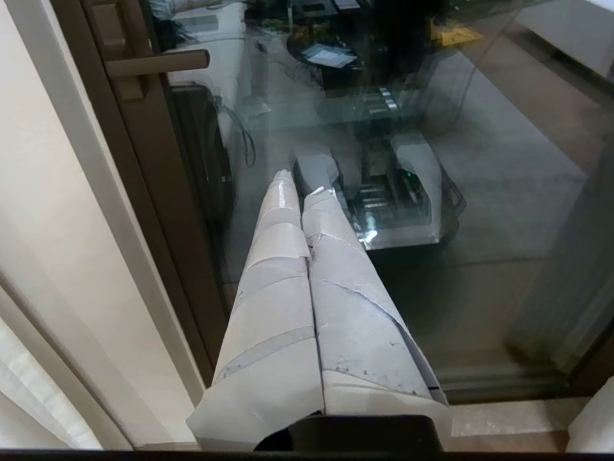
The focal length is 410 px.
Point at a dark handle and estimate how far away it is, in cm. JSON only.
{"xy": [154, 62], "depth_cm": 46.2}
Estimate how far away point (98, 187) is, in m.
0.513
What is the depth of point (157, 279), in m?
0.718
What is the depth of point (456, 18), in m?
0.512
